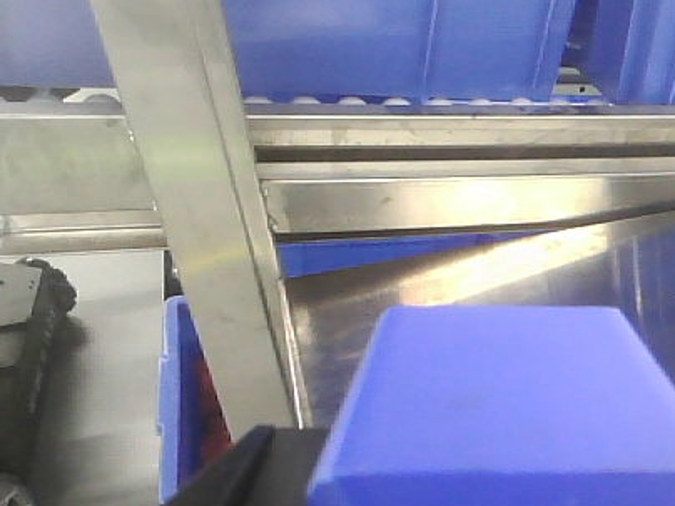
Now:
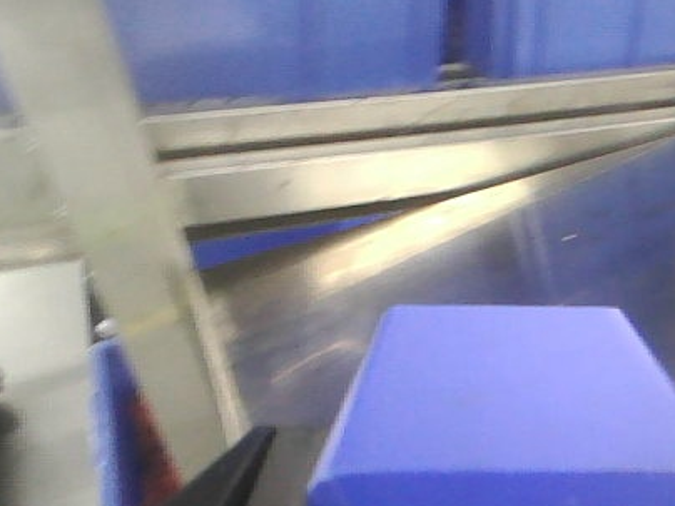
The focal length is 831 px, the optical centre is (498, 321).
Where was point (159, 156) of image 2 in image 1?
[258, 156]
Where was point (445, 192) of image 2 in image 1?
[552, 224]
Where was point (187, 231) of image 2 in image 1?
[279, 237]
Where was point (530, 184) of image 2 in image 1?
[642, 224]
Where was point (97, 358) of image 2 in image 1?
[171, 312]
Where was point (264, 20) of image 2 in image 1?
[386, 17]
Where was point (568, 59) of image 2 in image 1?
out of view
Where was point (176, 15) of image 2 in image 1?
[296, 5]
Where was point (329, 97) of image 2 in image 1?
[442, 108]
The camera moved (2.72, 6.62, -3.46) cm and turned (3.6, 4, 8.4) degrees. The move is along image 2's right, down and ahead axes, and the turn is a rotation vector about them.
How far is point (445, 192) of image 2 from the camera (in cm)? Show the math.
Same point in image 1: (552, 224)
Lens distortion: small
Without the rotation = (552, 224) rotated by (-3.6, -4, -8.4) degrees = (483, 274)
Shift in y = 274 - 192 = 82 px
Pixels from centre = 274 - 321 = -47 px
Depth = (focal length * move down - pixels from centre * move ahead) / shift = (831 * 6.62 - (-47) * (-3.46)) / 82 = (5501.22 - 162.62) / 82 = 5338.6 / 82 = 65.1 cm
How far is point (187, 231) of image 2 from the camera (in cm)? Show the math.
Same point in image 1: (279, 237)
Lens distortion: small
Without the rotation = (279, 237) rotated by (-3.6, -4, -8.4) degrees = (210, 326)
Shift in y = 326 - 231 = 95 px
Pixels from centre = 326 - 321 = 5 px
Depth = (focal length * move down - pixels from centre * move ahead) / shift = (831 * 6.62 - 5 * (-3.46)) / 95 = (5501.22 - (-17.3)) / 95 = 5518.52 / 95 = 58.1 cm
